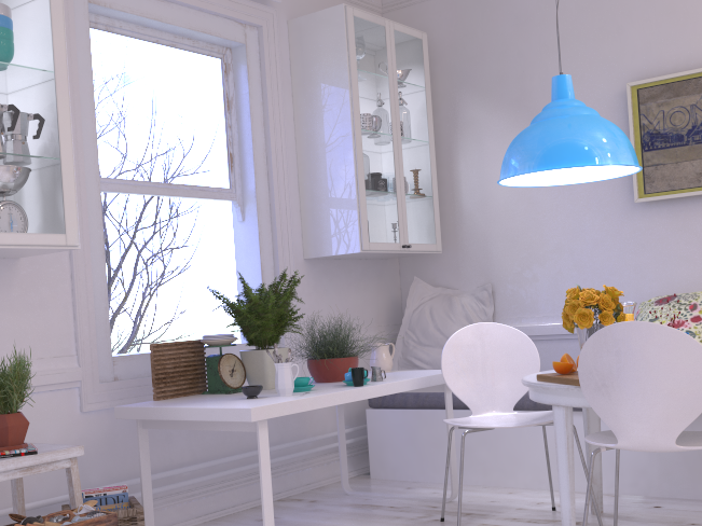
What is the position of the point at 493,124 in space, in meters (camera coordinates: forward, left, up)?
(5.62, -0.83, 0.80)

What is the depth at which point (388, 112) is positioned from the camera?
5330 mm

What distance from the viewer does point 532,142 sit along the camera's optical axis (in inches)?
146

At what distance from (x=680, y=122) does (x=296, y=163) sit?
201cm

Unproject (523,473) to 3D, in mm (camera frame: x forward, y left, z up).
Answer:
(4682, -850, -1039)

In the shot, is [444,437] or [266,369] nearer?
[266,369]

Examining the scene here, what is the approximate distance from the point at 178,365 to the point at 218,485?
0.85 meters

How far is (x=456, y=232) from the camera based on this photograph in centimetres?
576

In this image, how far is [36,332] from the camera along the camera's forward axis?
3828 mm

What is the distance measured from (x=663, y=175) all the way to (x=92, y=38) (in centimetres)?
290

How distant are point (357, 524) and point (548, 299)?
6.31 ft

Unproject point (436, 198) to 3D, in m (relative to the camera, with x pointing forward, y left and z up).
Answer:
(5.66, -0.50, 0.38)

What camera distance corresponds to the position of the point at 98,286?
4.15 meters

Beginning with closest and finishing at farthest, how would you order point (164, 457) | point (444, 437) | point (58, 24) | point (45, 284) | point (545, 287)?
point (58, 24) < point (45, 284) < point (164, 457) < point (444, 437) < point (545, 287)

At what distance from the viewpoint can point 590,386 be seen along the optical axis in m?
3.13

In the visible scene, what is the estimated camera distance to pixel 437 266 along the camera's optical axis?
584 cm

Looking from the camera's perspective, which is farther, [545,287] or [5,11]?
[545,287]

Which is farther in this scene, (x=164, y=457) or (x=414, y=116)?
(x=414, y=116)

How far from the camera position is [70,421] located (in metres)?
3.92

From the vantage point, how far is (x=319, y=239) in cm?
518

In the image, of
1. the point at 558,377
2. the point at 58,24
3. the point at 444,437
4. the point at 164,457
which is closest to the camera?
the point at 558,377

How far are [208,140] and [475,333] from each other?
69.1 inches

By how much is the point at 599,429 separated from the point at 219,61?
8.78ft
